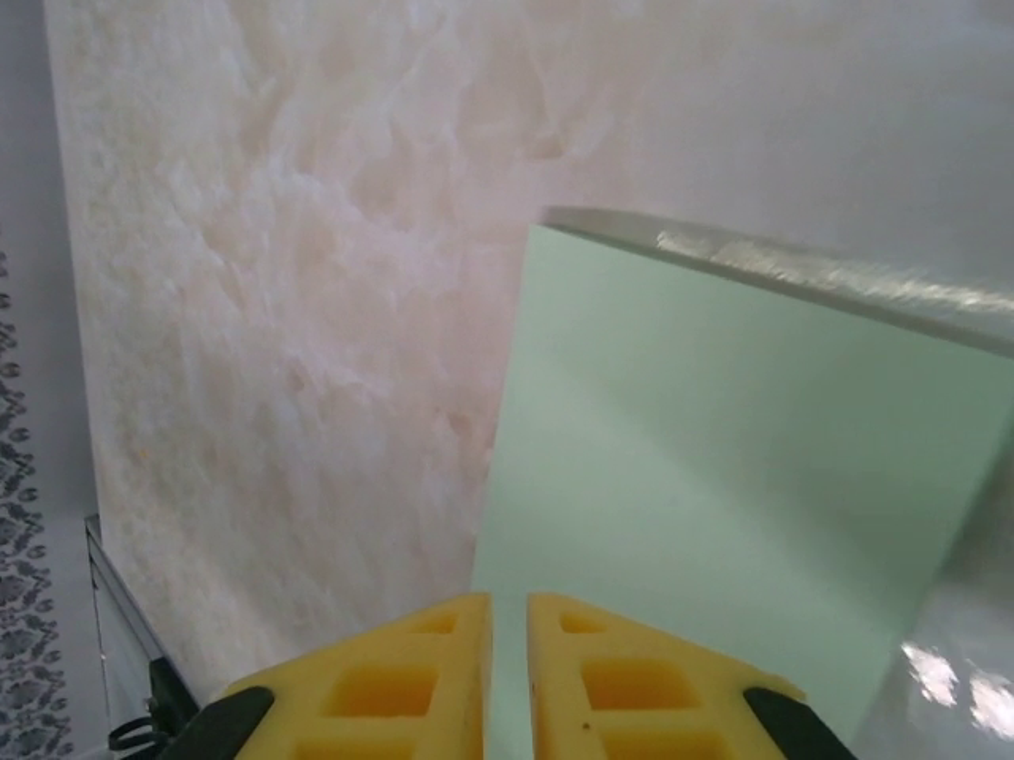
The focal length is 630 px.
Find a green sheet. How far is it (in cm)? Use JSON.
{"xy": [737, 466], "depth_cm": 11.7}
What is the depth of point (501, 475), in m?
0.163
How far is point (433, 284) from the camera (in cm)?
17.2
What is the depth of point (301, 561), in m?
0.257
